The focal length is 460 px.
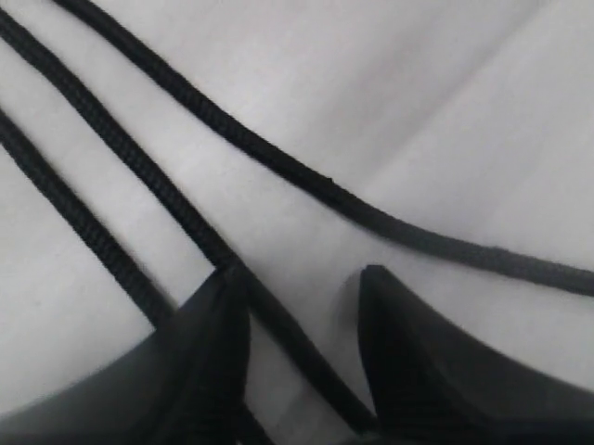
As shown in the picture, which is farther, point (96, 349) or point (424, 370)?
point (96, 349)

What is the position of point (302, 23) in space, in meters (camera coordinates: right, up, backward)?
(0.002, 0.053, -0.136)

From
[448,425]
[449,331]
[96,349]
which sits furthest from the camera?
[96,349]

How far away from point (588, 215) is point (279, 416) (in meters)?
0.104

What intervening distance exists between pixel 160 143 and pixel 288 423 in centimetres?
8.4

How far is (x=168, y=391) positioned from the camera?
64 millimetres

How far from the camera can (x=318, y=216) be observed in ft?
0.424

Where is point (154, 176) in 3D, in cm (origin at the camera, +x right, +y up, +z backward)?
(-3.9, 0.7, -12.6)

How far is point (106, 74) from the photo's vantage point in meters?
0.131

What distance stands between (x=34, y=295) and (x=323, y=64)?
0.102 meters

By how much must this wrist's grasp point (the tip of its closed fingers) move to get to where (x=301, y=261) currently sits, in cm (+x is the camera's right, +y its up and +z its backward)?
(0.0, 1.5, -0.8)

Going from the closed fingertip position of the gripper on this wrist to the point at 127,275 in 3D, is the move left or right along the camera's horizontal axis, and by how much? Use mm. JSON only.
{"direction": "left", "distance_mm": 47}

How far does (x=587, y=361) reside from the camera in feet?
0.418

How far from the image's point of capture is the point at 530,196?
0.133 meters

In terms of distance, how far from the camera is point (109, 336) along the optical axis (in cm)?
12.2

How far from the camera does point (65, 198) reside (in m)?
0.125

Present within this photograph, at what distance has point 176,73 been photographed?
130mm

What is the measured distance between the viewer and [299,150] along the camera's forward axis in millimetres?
131

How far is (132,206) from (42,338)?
0.041 meters

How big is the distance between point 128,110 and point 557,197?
12.5 cm

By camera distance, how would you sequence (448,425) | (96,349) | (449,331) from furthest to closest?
(96,349), (449,331), (448,425)

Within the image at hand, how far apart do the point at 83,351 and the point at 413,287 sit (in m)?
0.090

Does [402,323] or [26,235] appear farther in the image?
[26,235]

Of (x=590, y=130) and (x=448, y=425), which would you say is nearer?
(x=448, y=425)

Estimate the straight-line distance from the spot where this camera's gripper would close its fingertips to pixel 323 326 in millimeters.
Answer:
9

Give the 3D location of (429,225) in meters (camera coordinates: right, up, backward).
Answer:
(0.038, -0.007, -0.130)

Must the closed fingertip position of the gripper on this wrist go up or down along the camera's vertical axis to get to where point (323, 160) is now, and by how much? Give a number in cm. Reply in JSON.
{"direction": "up", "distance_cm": 4.4}
